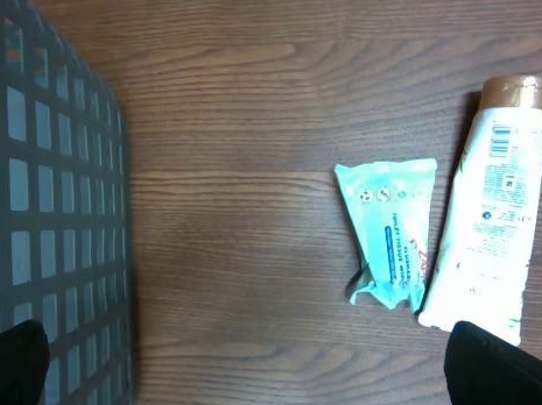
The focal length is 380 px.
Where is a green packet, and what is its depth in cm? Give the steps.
Position in the image: (385, 187)
Edge pixels: (385, 162), (395, 306)
Apparent size = sqrt((395 - 385)^2 + (306 - 162)^2) = 144 px
Physical size ≈ 12.1 cm
Depth = focal length * physical size / apparent size = 380 * 12.1 / 144 = 31.9 cm
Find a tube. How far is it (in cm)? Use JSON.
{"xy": [476, 295], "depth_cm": 30.6}
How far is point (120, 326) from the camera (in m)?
0.33
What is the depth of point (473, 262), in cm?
30.6
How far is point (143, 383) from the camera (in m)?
0.37
